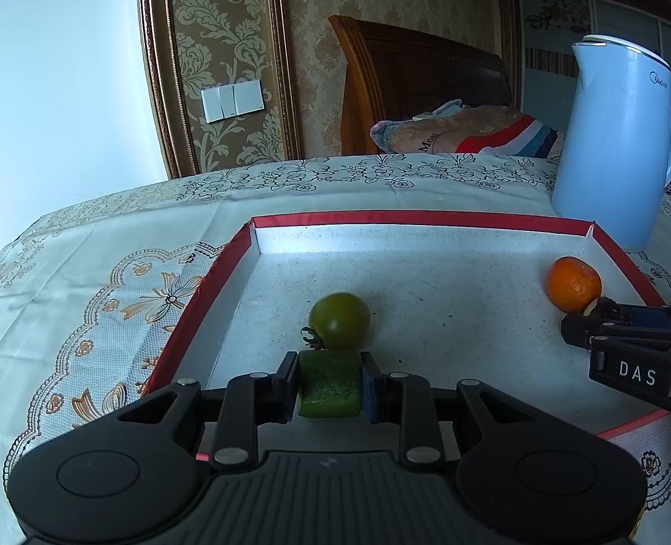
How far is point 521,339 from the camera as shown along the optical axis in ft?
0.591

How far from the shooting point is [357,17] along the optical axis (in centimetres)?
95.4

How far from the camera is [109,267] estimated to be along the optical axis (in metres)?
0.283

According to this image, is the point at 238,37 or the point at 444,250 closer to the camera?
the point at 444,250

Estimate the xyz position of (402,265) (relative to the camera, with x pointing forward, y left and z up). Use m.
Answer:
(0.249, -0.052, 0.005)

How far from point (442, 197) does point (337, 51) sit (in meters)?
0.932

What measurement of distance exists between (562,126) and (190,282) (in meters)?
3.644

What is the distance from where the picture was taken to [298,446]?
0.452 ft

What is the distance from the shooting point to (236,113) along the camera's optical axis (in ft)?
2.512

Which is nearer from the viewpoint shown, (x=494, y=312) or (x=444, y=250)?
(x=494, y=312)

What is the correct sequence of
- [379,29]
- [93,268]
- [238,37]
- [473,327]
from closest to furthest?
[473,327] → [93,268] → [238,37] → [379,29]

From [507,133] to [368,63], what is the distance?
0.660m

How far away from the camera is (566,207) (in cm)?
30.7

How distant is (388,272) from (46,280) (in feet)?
1.253

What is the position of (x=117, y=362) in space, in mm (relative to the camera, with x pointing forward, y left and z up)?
(183, 150, -61)

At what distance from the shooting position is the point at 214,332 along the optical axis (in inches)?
7.55

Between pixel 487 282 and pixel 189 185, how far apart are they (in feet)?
1.430

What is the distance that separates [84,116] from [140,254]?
0.563 m

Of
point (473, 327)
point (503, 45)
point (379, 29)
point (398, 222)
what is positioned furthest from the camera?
point (503, 45)

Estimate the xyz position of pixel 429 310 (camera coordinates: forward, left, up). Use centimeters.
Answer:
(20.8, -6.2, -2.5)

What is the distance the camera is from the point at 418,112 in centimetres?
119.6

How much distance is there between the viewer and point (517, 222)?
246 millimetres

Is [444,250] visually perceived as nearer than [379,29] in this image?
Yes
